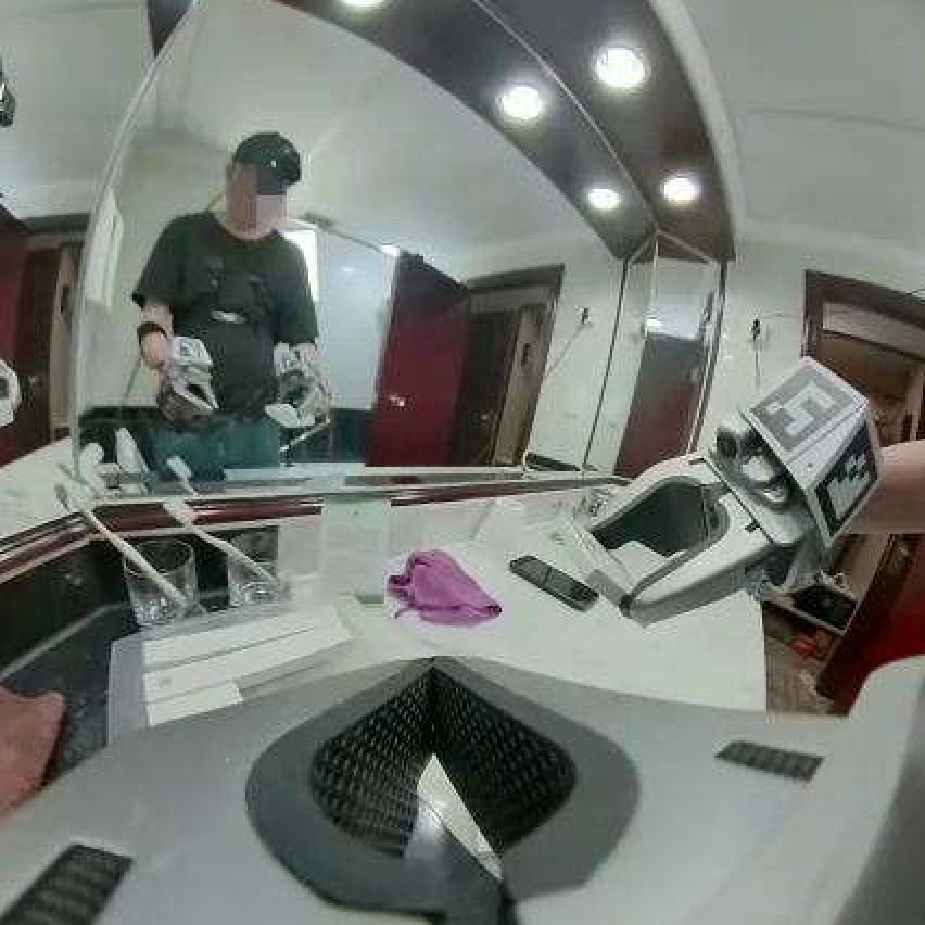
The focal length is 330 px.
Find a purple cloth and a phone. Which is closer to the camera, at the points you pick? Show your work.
Purple cloth: pixel (446, 587), depth ≈ 45.9 cm
Phone: pixel (556, 583), depth ≈ 56.3 cm
Compare the depths: 45.9 < 56.3
Closer to the camera: purple cloth
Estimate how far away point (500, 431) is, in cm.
308.4
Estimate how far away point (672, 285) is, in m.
1.120
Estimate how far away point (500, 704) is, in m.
0.070
